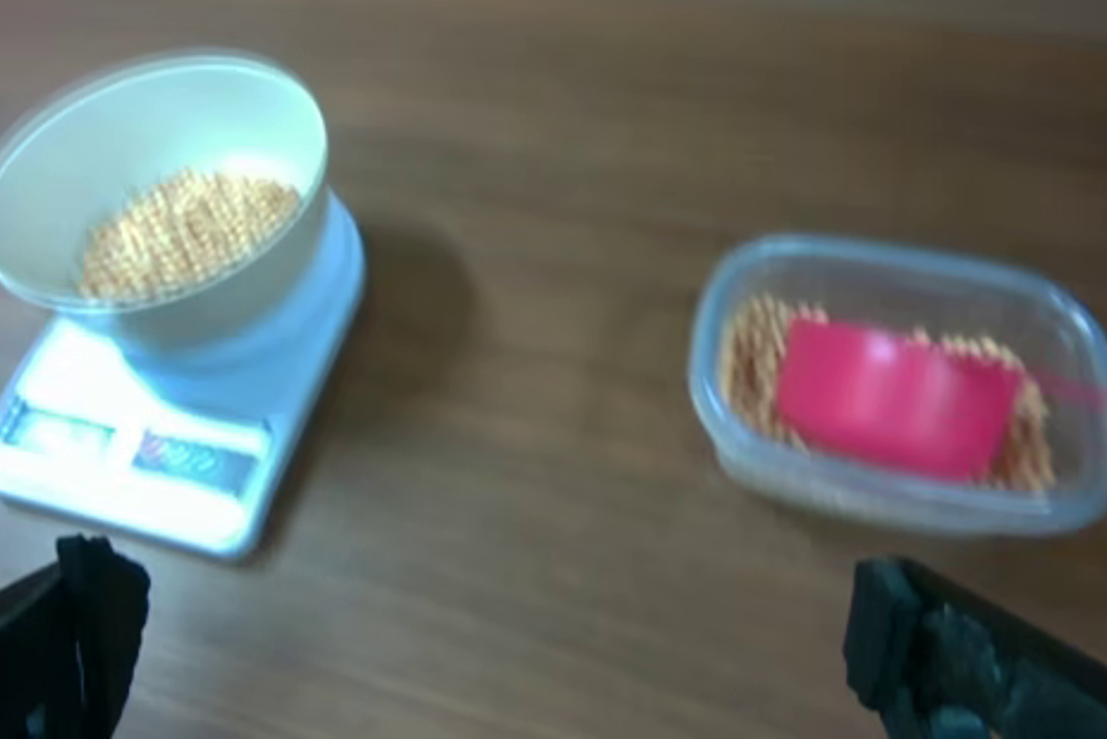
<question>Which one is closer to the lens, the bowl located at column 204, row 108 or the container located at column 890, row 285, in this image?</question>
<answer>the container</answer>
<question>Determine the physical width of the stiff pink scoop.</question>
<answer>about 2in</answer>
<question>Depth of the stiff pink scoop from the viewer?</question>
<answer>about 11in</answer>
